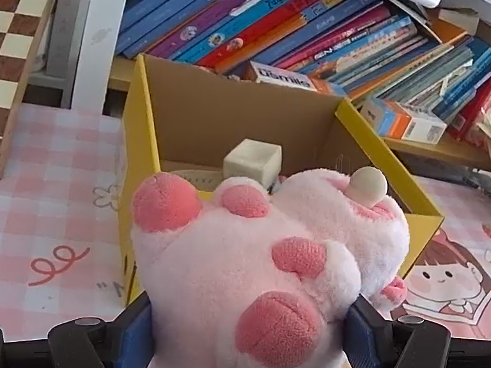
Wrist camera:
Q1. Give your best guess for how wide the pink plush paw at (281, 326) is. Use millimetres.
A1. 20 mm.

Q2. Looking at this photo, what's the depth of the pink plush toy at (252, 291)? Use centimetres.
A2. 11.8 cm.

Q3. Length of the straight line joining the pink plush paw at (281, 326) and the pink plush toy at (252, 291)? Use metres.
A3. 0.012 m.

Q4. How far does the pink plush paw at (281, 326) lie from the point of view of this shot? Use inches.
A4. 4.4 in.

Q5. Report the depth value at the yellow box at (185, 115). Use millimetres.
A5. 493 mm.

